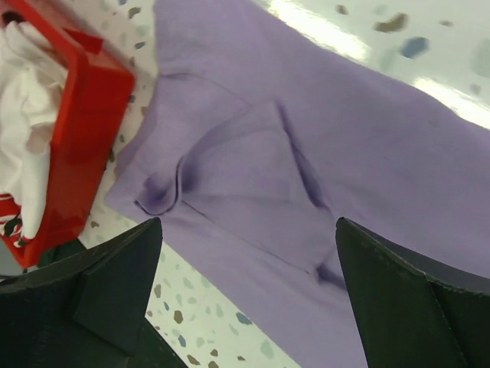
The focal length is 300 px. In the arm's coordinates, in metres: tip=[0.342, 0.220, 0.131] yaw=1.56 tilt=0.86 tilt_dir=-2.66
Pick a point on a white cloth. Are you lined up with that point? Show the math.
White cloth: pixel (33, 78)
Where the gripper would land if lowered straight down: (314, 193)
Error right in the picture ≈ -0.282 m
Error up in the picture ≈ 0.106 m
Picture right, in the arm's axes = (cos(yaw), sin(yaw)) = (cos(1.56), sin(1.56)) = (0.011, 1.000)
Picture up, in the arm's axes = (-sin(yaw), cos(yaw)) = (-1.000, 0.011)
Move = error right · picture right + error up · picture up = -0.282 · (0.011, 1.000) + 0.106 · (-1.000, 0.011) = (-0.109, -0.281) m
Target = tip + move = (0.342, 0.220) + (-0.109, -0.281) = (0.233, -0.061) m
Length of the move = √((-0.109)² + (-0.281)²) = 0.301 m
Lined up (within 0.02 m)? 0.301 ≥ 0.02, so no
